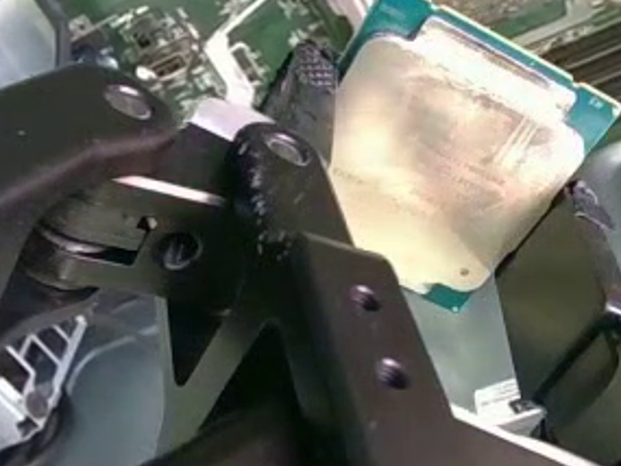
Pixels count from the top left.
<question>Tell me the distance from the viewpoint to the surface at column 199, row 460.</question>
<answer>7.0 centimeters</answer>
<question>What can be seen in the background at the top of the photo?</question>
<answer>There is a green circuit board with electronic parts on it.</answer>
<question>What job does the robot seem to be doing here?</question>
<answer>Handling a computer chip</answer>
<question>How far into the scene is the cpu located at column 456, row 162, counting from the camera?</question>
<answer>14.2 centimeters</answer>
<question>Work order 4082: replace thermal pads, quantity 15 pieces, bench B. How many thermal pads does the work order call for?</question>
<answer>The work order calls for 15 pieces.</answer>
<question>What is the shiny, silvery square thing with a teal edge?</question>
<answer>It is a computer processor with a metal lid.</answer>
<question>Which has the larger depth value, the surface at column 245, row 201 or the surface at column 598, row 275?</question>
<answer>the surface at column 598, row 275</answer>
